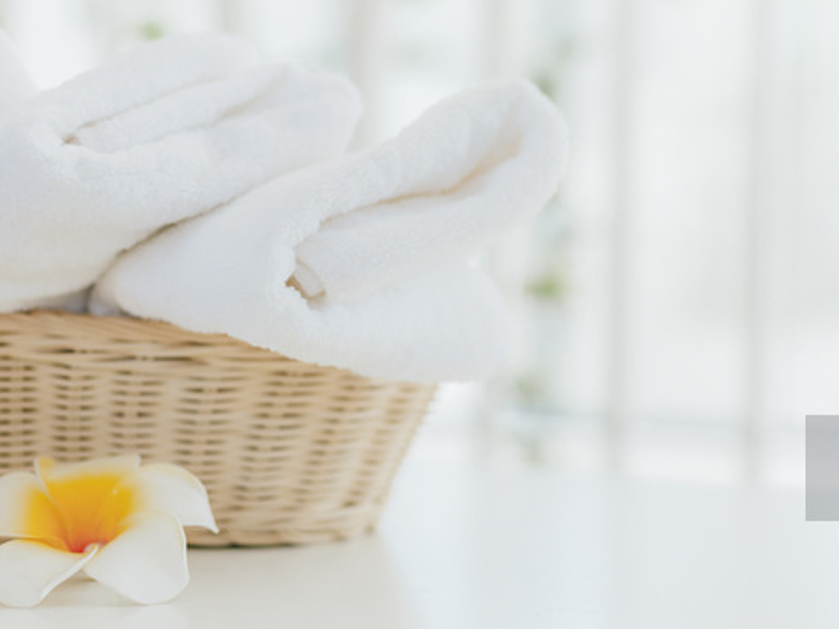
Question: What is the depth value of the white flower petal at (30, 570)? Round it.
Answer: Approx. 50 centimetres

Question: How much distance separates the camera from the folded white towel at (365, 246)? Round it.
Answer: Approx. 53 centimetres

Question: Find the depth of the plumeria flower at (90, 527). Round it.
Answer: Approx. 54 centimetres

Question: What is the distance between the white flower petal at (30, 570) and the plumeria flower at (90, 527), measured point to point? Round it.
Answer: Approx. 4 centimetres

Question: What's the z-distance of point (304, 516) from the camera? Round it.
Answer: Approx. 58 centimetres

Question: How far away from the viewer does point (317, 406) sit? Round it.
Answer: Approx. 57 centimetres

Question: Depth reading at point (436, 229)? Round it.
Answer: Approx. 54 centimetres

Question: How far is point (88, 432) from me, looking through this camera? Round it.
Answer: Approx. 56 centimetres

